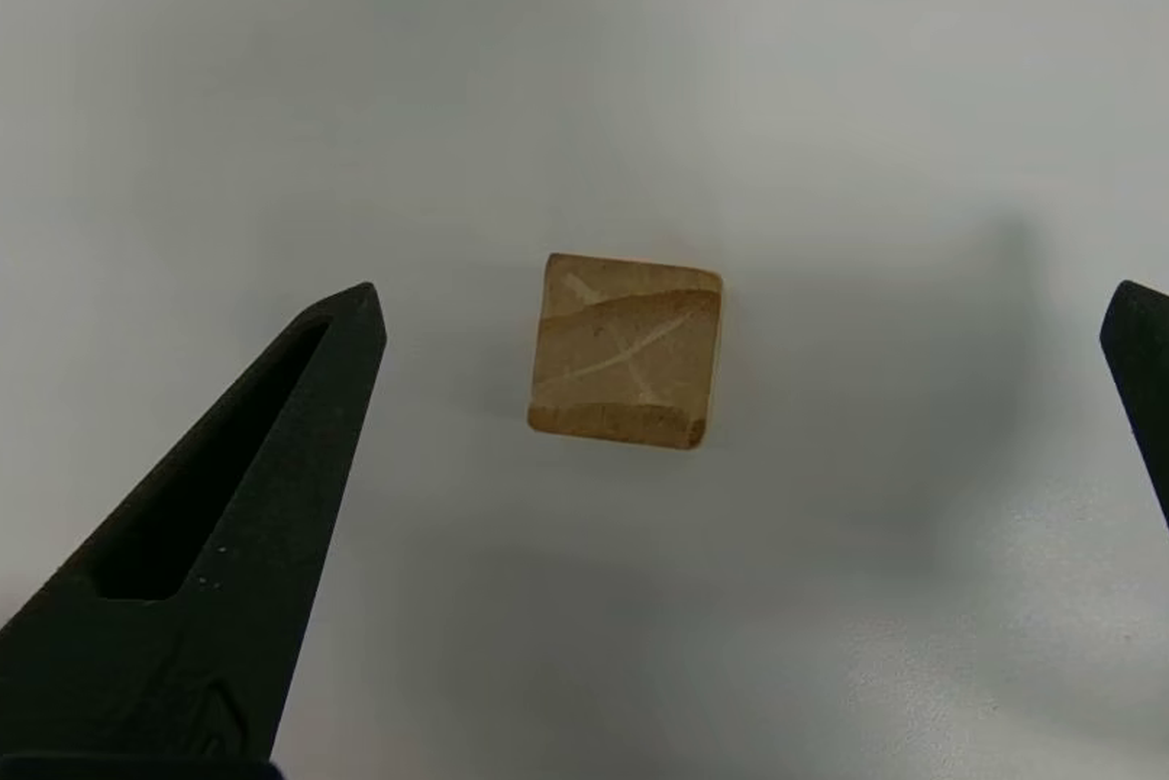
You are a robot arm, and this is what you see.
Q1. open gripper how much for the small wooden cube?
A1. Around 0.024 m across.

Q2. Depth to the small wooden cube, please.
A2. That's 0.127 m.

